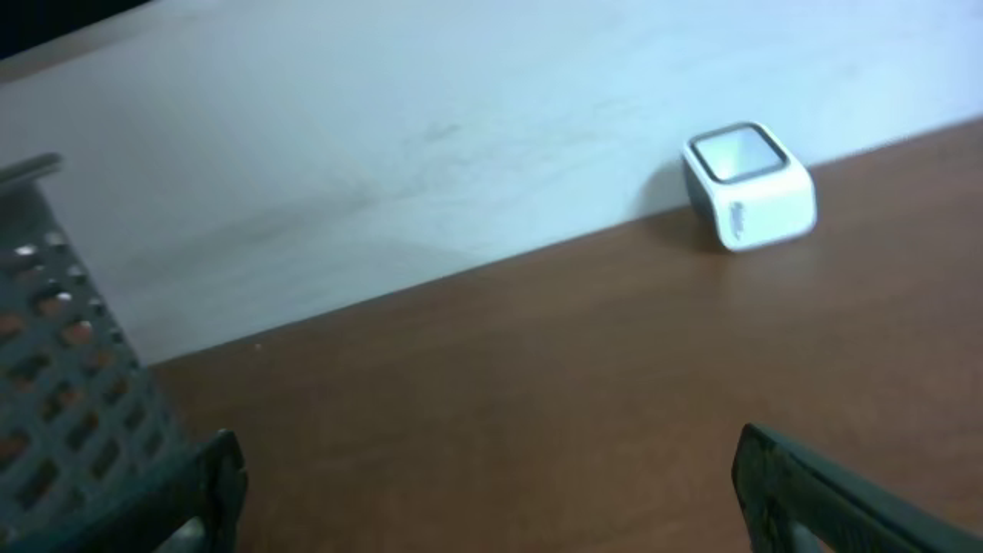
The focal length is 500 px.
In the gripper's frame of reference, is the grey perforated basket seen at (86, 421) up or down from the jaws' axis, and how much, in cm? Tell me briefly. Move 12.7 centimeters down.
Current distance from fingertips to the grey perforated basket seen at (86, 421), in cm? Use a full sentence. The grey perforated basket seen at (86, 421) lies roughly 30.3 centimeters from the fingertips.
